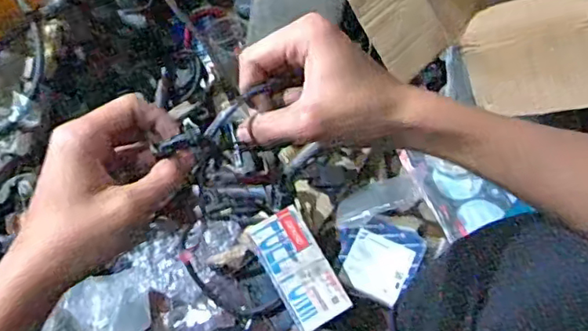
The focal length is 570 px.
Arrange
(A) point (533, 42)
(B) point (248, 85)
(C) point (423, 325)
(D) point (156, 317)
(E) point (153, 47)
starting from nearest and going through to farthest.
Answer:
(B) point (248, 85) < (C) point (423, 325) < (A) point (533, 42) < (D) point (156, 317) < (E) point (153, 47)

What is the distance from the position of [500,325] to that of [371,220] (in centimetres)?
29.1

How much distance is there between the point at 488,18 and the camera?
28.89 inches

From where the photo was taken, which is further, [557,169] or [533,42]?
[533,42]

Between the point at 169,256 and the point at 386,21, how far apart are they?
1.485 ft

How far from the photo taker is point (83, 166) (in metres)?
0.321

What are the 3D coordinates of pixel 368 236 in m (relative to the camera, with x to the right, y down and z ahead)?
(0.105, 0.099, 0.802)

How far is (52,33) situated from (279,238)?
0.404m

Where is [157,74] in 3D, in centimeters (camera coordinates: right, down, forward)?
(-21.2, -14.1, 89.0)

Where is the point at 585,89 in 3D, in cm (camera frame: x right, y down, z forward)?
(35.9, -9.4, 70.7)

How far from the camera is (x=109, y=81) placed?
85.9 centimetres

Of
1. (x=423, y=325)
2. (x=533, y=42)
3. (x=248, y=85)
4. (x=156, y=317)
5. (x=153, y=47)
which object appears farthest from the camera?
(x=153, y=47)

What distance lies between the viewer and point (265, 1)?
81.5 cm

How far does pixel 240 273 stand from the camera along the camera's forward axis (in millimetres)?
833

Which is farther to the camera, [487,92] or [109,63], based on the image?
[109,63]

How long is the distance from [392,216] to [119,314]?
399 millimetres

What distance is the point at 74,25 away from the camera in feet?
2.699

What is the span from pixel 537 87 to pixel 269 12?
0.376m

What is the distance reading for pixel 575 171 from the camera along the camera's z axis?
0.371 m

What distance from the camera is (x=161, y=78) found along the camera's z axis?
0.894 metres

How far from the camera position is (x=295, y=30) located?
346mm

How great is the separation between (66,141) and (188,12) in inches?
23.63

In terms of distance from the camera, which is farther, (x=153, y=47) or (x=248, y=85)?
(x=153, y=47)
